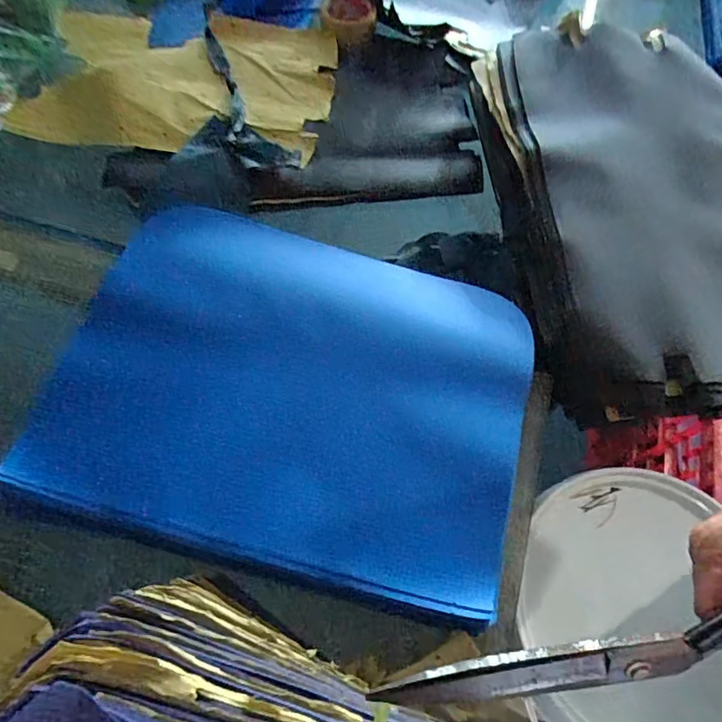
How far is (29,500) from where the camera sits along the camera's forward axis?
50.0 centimetres

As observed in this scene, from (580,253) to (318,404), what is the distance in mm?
369

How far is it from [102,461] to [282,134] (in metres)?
0.526

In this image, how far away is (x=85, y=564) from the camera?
0.498 meters

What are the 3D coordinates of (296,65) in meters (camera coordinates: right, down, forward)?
(-0.103, -0.474, 0.877)

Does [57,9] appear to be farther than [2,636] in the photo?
Yes

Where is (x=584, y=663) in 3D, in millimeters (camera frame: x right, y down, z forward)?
(125, 169, 292)

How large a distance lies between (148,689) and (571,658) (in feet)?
0.854

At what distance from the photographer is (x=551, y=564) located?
0.585m

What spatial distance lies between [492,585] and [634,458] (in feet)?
2.360

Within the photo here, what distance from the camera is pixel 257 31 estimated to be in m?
0.897

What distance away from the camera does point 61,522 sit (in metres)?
0.506

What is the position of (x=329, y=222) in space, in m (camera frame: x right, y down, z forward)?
(-0.044, -0.196, 0.768)

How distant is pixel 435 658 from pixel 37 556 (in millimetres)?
378

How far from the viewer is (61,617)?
0.477 metres

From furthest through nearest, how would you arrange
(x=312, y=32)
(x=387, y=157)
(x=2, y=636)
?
(x=312, y=32) > (x=387, y=157) > (x=2, y=636)

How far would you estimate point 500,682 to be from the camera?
288mm

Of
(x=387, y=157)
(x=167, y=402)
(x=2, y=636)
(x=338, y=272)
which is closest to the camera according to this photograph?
(x=2, y=636)

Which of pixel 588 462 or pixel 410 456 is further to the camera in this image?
pixel 588 462

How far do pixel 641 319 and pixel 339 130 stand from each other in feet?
1.645

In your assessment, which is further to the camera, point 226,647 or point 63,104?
point 63,104

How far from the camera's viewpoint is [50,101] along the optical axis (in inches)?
31.55

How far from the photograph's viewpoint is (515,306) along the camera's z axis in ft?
2.076
